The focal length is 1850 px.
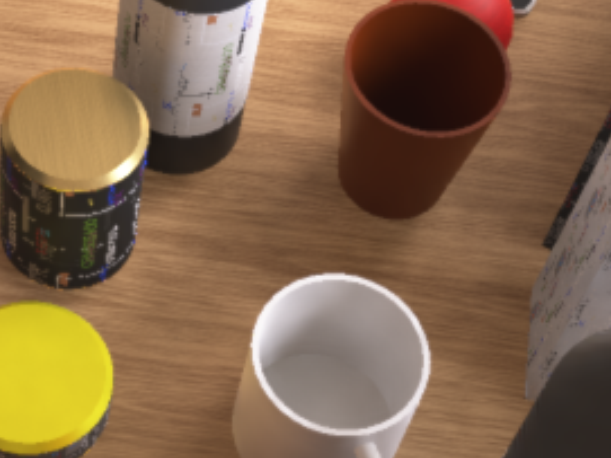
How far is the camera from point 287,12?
110.6 cm

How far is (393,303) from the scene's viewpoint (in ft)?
3.012

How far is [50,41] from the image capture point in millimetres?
1071

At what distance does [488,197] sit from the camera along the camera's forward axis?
106.0cm
